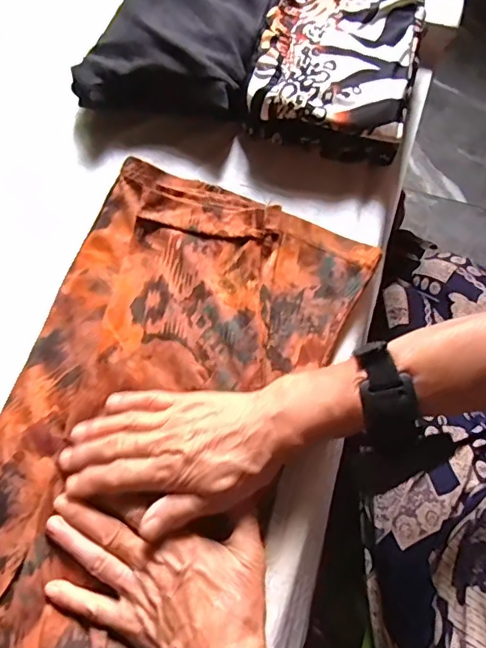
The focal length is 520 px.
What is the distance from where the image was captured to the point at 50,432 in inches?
16.07

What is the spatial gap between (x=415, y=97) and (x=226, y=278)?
377 mm

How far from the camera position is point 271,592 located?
1.225 feet

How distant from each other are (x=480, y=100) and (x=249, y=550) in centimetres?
138.6

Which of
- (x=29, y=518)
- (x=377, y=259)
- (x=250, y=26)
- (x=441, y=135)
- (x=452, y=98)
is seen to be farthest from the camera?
(x=452, y=98)

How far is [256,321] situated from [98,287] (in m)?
0.14

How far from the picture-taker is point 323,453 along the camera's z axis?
0.41 m

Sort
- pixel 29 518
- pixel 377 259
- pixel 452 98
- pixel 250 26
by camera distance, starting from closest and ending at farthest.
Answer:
pixel 29 518 → pixel 377 259 → pixel 250 26 → pixel 452 98

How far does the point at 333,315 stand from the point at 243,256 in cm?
9.4

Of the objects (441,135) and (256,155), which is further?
(441,135)

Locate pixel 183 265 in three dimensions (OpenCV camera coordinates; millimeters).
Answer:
(-51, -52, 449)

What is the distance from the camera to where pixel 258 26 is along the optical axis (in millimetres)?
498

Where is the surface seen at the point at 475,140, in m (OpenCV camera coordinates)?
(0.576, -0.454, 1.212)

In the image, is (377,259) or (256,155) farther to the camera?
(256,155)

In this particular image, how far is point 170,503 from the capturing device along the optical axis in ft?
1.17

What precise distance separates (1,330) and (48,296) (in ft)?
0.15

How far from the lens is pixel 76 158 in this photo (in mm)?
514

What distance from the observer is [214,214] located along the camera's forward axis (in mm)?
463

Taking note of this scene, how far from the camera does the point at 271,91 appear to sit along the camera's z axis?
45.4 centimetres

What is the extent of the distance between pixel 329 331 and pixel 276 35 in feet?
0.96

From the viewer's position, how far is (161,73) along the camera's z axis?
1.559ft

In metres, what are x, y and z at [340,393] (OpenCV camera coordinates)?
(0.068, 0.047, 0.355)

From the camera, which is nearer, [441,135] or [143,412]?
[143,412]
